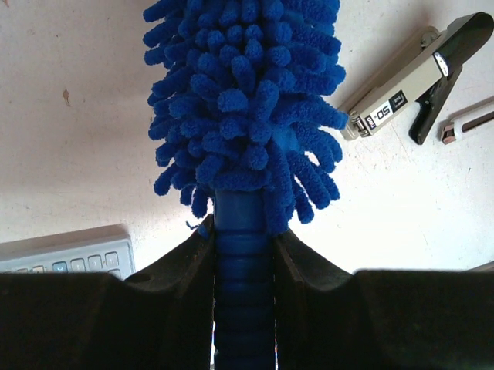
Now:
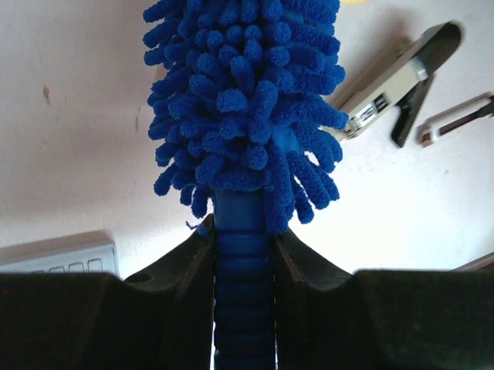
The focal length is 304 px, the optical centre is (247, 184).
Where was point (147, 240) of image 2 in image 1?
[161, 234]
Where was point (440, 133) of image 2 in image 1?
[464, 129]
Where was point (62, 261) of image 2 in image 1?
[80, 253]
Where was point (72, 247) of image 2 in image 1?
[90, 240]
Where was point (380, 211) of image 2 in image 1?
[395, 209]
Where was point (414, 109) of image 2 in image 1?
[437, 104]
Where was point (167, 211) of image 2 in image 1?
[178, 207]
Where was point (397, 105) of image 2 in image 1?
[417, 101]
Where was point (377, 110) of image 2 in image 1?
[395, 107]
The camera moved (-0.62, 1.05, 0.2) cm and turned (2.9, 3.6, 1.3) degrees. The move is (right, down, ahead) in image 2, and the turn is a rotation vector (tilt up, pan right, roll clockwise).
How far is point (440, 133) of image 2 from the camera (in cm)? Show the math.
In image 1: (464, 129)
Lens distortion: small
Without the rotation = (464, 129) rotated by (-2.9, -3.6, -1.3) degrees = (434, 142)
Disparity in y = 142 − 133 = 9 px, too small to triangulate
Depth ≈ 35.0 cm
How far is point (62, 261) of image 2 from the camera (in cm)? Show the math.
In image 1: (80, 253)
Lens distortion: small
Without the rotation = (80, 253) rotated by (-2.9, -3.6, -1.3) degrees = (54, 277)
Disparity in y = 277 − 261 = 16 px
Pixels from centre = 277 − 184 = 93 px
Depth = (focal length × move down − pixels from centre × move ahead) / disparity = (304 × 1.05 − 93 × 0.2) / 16 = (319.2 − 18.6) / 16 = 300.6 / 16 = 18.8 cm
